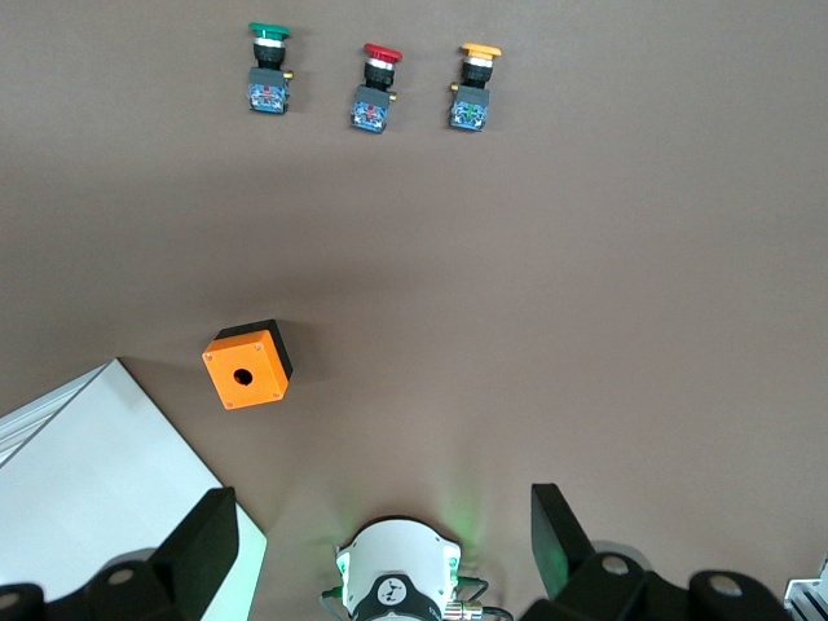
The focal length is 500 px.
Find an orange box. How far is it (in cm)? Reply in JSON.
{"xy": [249, 362], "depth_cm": 56.2}
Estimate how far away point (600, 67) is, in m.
0.501
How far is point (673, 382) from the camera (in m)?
0.655
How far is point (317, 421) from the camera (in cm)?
67.2
